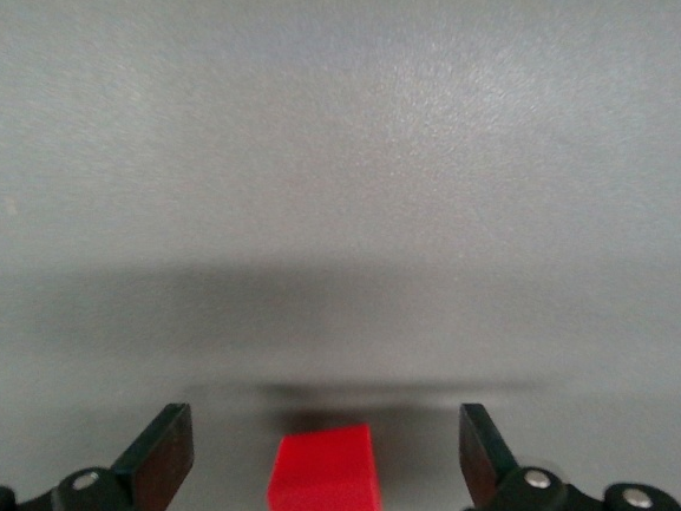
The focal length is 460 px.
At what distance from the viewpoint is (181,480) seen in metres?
0.142

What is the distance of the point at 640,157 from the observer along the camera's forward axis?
0.167 metres

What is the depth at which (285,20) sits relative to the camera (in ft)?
0.528

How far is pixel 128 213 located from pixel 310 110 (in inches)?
3.03

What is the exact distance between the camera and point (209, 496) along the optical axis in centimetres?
18.1

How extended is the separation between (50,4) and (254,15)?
0.071 m

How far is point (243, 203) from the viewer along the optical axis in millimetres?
168

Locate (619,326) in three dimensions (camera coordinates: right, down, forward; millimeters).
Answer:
(108, 27, 174)

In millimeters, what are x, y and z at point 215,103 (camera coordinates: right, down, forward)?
(-45, -55, 164)

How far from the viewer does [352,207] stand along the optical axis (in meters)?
0.169

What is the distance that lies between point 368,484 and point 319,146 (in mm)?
114

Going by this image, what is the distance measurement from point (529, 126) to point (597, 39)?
0.039 metres

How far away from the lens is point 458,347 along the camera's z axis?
175 mm

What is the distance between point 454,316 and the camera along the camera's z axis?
17.3cm

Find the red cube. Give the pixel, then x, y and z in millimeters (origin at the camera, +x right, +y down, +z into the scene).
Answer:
[326,487], at (-4, 71, 139)
